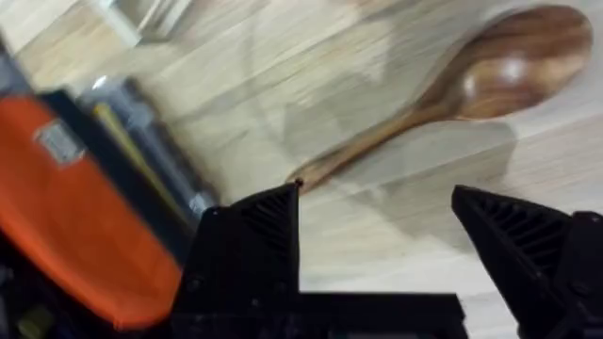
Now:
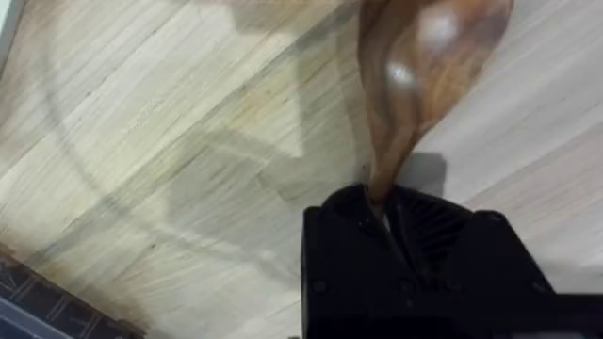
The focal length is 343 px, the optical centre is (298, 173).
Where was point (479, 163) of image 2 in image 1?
[484, 128]
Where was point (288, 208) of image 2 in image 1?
[339, 129]
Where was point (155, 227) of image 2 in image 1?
[251, 121]
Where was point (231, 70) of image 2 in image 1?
[327, 23]
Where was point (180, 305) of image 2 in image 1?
[249, 183]
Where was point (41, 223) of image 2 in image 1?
[184, 100]
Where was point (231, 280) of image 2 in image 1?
[287, 173]
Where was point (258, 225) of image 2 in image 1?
[316, 136]
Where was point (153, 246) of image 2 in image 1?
[245, 134]
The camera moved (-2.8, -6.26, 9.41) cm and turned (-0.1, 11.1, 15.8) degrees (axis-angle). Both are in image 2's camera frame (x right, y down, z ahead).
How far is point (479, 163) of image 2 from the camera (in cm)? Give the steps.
Match in image 1: (484, 128)
Lens distortion: small
Without the rotation = (484, 128) rotated by (0.1, -11.1, -15.8) degrees = (389, 94)
Parallax in x = 389 - 479 = -90 px
Pixels from centre = 389 - 298 = 91 px
Depth = (focal length * move right - pixels from centre * move ahead) / parallax = (343 * (-2.8) - 91 * 9.41) / (-90) = (-960.4 - 856.31) / (-90) = -1816.71 / (-90) = 20.2 cm
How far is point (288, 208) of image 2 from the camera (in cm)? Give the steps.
Match in image 1: (339, 129)
Lens distortion: small
Without the rotation = (339, 129) rotated by (0.1, -11.1, -15.8) degrees = (260, 128)
Parallax in y = 128 - 208 = -80 px
Pixels from centre = 128 - 173 = -45 px
Depth = (focal length * move down - pixels from centre * move ahead) / parallax = (343 * (-6.26) - (-45) * 9.41) / (-80) = (-2147.18 - (-423.45)) / (-80) = -1723.73 / (-80) = 21.5 cm
